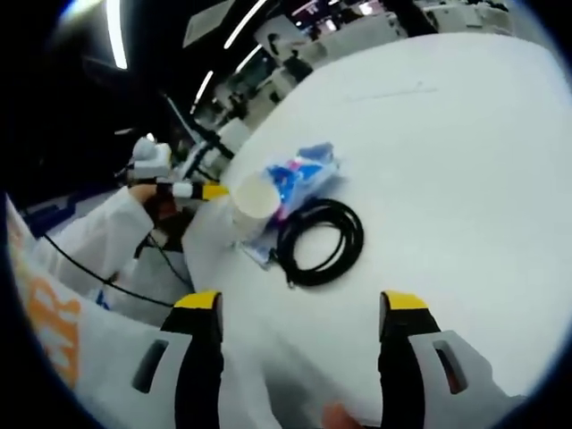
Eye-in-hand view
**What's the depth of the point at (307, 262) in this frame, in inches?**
8.9 inches

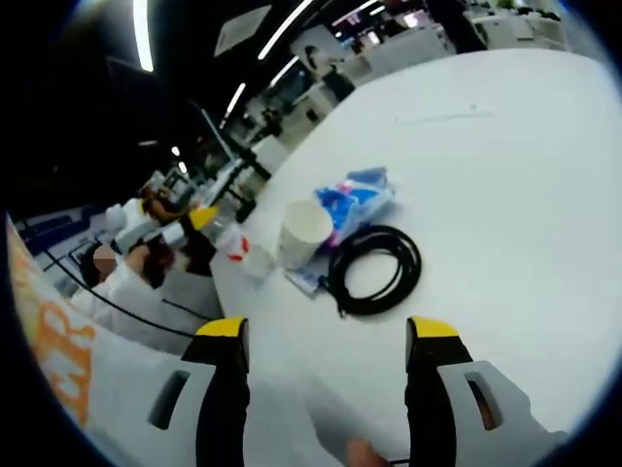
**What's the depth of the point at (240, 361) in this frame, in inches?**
2.8 inches

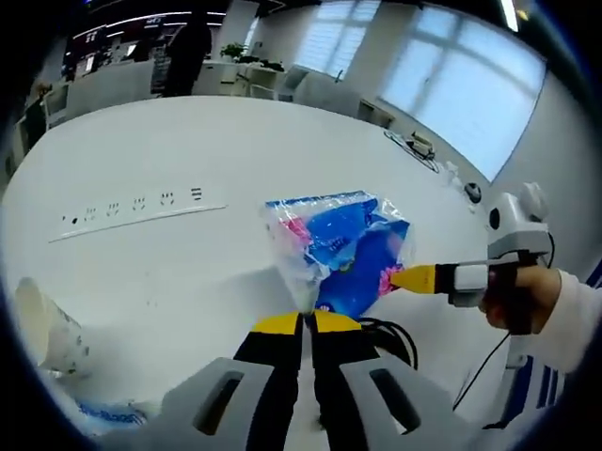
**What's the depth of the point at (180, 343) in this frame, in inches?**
4.6 inches

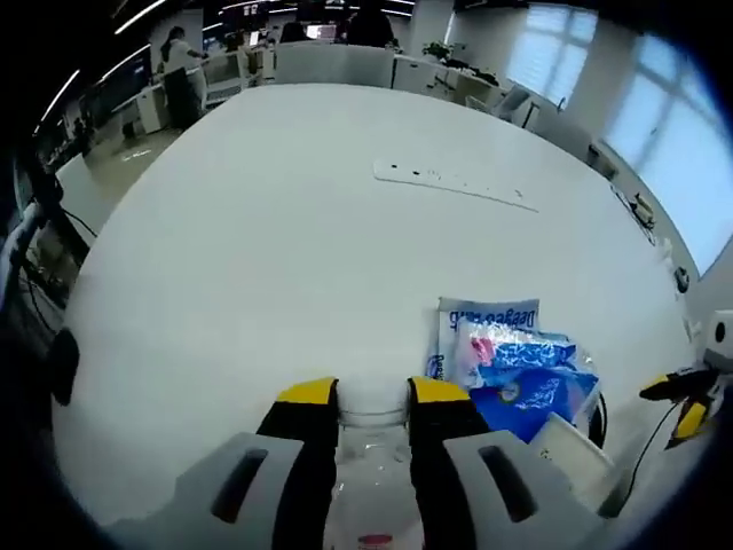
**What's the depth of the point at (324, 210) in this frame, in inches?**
10.4 inches

